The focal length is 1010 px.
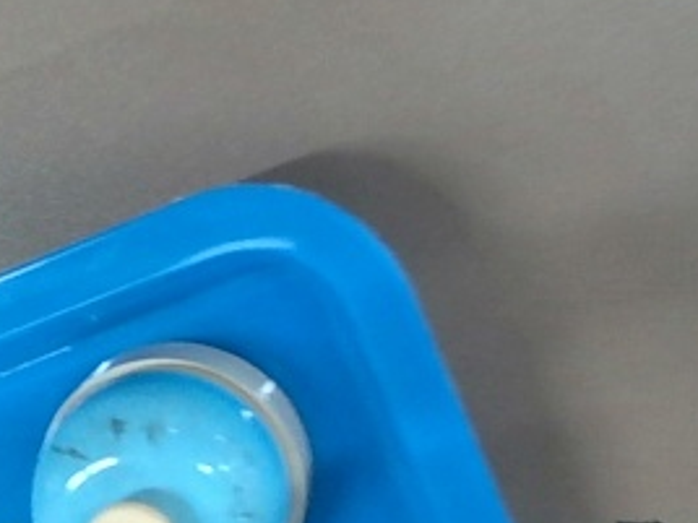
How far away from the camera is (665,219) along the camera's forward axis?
238 mm

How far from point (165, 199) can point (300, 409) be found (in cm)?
6.2

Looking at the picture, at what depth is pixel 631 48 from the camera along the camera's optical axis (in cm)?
23.1

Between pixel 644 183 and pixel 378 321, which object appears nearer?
pixel 378 321

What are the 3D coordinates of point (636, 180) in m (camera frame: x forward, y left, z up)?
(0.237, -0.068, 0.019)

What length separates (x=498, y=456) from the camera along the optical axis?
253 millimetres

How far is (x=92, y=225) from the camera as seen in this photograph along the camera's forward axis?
0.823ft

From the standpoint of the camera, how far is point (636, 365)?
0.25 metres

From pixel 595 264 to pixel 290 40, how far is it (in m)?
0.09

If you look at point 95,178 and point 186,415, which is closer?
point 186,415

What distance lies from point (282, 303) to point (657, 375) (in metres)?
0.09

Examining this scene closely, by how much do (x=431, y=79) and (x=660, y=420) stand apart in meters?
0.10

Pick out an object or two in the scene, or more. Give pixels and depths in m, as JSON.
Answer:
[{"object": "bell", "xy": [173, 480], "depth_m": 0.220}]

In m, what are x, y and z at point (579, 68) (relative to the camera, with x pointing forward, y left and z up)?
(0.233, -0.054, 0.045)

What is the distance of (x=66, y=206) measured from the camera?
0.25m

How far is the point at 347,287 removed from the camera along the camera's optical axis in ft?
0.70

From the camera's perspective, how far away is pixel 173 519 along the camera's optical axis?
0.22 metres
